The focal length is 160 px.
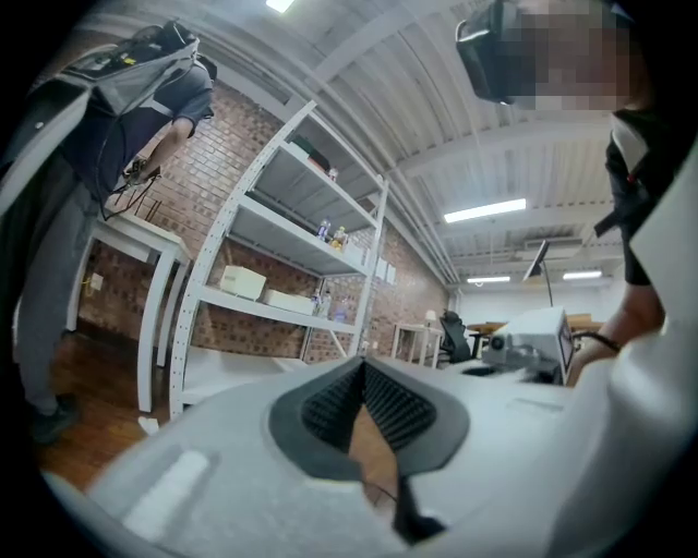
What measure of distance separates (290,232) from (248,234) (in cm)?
48.3

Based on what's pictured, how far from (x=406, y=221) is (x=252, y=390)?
122.69 inches

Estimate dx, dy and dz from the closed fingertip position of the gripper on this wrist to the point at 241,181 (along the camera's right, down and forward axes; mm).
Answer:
(-491, -475, 476)

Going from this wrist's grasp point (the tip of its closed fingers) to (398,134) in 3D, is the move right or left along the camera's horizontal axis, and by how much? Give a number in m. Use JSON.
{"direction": "right", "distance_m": 0.594}

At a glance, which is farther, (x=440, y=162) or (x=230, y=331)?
(x=440, y=162)

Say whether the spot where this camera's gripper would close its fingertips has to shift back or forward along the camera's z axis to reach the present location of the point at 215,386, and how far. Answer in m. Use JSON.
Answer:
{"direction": "forward", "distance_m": 0.414}

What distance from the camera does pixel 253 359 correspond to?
3.378 ft

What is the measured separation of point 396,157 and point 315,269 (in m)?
1.974

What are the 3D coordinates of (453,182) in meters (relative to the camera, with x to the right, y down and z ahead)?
(1.575, -1.467, 2.106)

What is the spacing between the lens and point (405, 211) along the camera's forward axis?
2470 millimetres

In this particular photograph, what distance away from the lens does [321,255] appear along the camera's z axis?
1059 mm

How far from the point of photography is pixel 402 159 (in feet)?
6.494

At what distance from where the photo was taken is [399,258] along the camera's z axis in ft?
8.915

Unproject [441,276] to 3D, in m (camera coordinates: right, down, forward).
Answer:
(2.576, -0.020, 4.384)

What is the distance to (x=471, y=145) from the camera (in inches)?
51.68

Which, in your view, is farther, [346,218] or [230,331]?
[346,218]

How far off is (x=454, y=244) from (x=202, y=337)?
452.7cm

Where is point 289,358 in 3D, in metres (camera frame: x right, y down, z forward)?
(-0.541, 0.712, 1.305)

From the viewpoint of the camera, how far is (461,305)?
4.597 metres

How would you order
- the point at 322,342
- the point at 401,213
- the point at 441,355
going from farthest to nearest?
the point at 441,355 > the point at 401,213 > the point at 322,342

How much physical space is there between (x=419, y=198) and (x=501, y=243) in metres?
2.306

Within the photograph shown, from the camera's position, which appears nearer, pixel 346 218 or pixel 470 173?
pixel 346 218

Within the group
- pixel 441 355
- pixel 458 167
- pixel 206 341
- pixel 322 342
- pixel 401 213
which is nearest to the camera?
pixel 206 341

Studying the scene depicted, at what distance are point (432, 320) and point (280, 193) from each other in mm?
3030

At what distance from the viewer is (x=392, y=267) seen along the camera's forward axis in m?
2.534

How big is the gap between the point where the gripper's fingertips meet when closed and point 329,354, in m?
1.718

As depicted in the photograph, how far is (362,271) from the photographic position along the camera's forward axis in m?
1.152
